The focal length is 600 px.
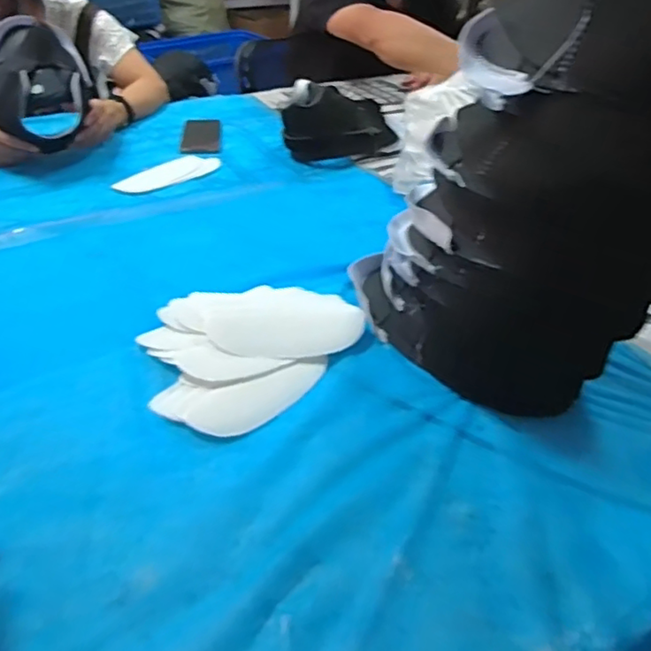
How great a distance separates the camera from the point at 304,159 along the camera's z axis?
3.485ft

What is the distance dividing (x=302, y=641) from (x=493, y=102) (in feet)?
1.504

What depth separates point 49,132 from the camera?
0.925m

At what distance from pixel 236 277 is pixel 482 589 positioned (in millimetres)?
416

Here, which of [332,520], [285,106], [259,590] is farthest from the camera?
[285,106]

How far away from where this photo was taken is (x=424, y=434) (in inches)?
23.65

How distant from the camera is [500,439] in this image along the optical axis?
23.93 inches

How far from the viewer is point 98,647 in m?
0.440

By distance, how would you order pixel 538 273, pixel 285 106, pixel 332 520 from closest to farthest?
pixel 332 520, pixel 538 273, pixel 285 106

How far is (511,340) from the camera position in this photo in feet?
2.101

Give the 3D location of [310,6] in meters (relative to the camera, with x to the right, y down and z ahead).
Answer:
(-0.037, -0.784, 1.346)

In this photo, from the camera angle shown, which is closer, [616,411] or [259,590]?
[259,590]

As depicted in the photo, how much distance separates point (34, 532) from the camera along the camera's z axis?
1.618ft

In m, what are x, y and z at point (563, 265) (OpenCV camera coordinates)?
(0.220, -0.065, 0.596)

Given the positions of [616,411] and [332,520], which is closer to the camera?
[332,520]

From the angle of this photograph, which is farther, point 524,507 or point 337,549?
point 524,507

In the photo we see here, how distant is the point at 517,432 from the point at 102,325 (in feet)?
1.441

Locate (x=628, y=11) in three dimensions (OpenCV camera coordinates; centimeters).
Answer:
(20.6, -21.8, 40.0)

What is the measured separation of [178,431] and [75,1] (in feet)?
3.859

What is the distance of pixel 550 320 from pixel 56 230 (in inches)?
25.71

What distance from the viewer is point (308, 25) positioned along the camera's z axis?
1370mm

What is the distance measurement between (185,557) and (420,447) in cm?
22.4

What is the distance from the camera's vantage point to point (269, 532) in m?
0.511
